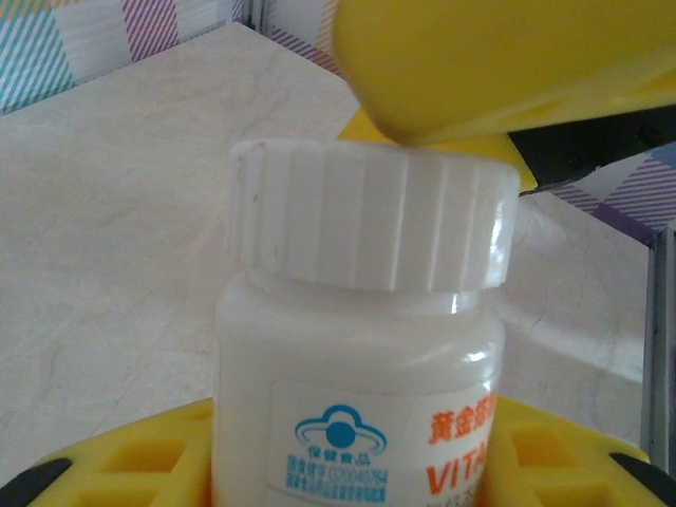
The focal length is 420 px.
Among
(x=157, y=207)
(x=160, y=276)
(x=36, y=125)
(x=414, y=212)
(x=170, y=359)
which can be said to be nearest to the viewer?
(x=414, y=212)

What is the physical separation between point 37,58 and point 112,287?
296 millimetres

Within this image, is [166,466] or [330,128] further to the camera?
[330,128]

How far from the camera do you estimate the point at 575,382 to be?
1.298ft

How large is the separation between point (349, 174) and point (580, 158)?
10.7cm

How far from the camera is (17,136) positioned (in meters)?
0.423

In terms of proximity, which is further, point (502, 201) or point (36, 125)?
point (36, 125)

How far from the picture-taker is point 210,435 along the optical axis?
6.9 centimetres

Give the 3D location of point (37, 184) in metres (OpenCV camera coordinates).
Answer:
(-0.282, -0.068, 0.394)

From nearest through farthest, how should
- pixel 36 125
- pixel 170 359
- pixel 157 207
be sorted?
pixel 170 359 < pixel 157 207 < pixel 36 125

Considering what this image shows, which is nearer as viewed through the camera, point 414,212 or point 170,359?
point 414,212

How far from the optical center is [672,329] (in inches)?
18.57

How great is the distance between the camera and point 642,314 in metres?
0.475

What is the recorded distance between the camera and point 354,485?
52 mm

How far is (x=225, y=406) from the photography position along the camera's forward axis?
5.8 cm

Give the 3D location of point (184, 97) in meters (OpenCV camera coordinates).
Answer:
(-0.187, -0.199, 0.523)

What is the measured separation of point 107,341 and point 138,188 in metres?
0.168

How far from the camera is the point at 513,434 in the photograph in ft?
0.224

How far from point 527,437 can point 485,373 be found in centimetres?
2.3

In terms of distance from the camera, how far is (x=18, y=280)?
0.333 m

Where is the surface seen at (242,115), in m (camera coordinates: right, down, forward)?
(-0.114, -0.177, 0.528)

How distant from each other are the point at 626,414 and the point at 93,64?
27.68 inches

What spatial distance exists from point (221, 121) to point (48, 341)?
315 mm
